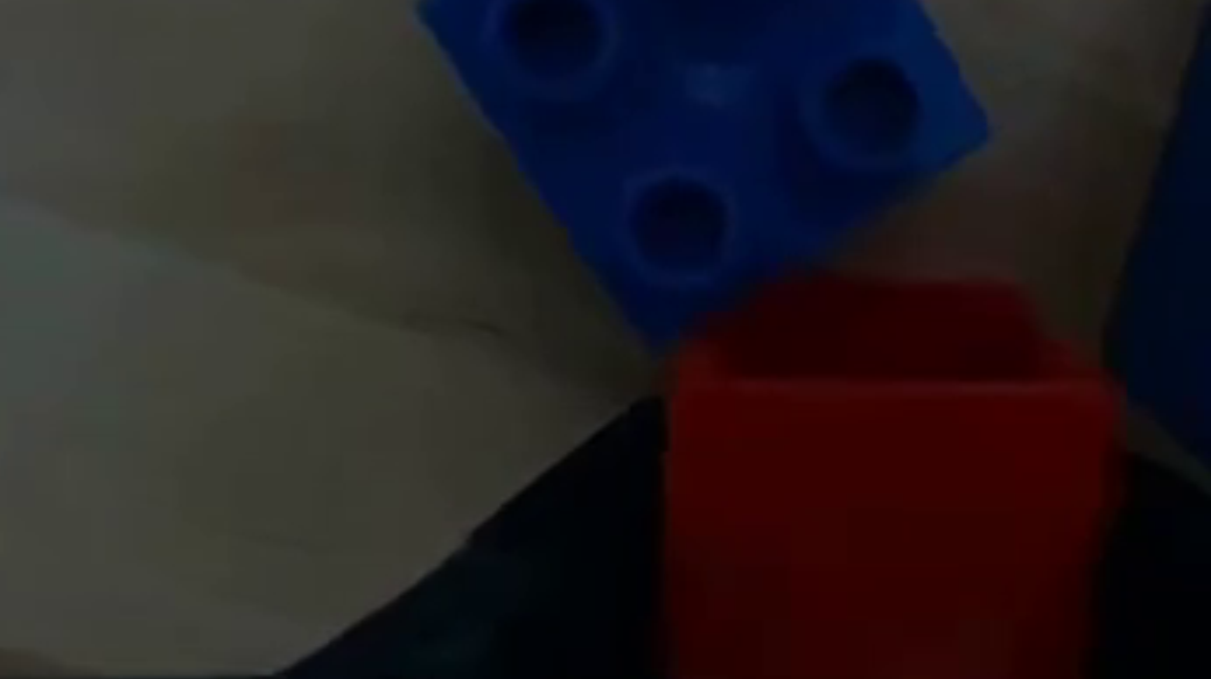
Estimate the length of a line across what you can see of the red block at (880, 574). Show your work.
Physical span ≈ 3.0 cm
Edges: (665, 572), (1089, 577)
Apparent span = √((1089 - 665)² + (577 - 572)²) = 424 px
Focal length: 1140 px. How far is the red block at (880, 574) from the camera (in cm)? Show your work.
Distance = focal length · physical span / apparent span = 1140 · 3.0 / 424 = 8.1 cm
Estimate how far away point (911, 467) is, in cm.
7.9
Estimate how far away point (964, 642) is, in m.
0.082
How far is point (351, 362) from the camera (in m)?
0.103
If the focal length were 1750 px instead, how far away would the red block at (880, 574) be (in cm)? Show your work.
Distance = focal length · physical span / apparent span = 1750 · 3.0 / 424 = 12.4 cm
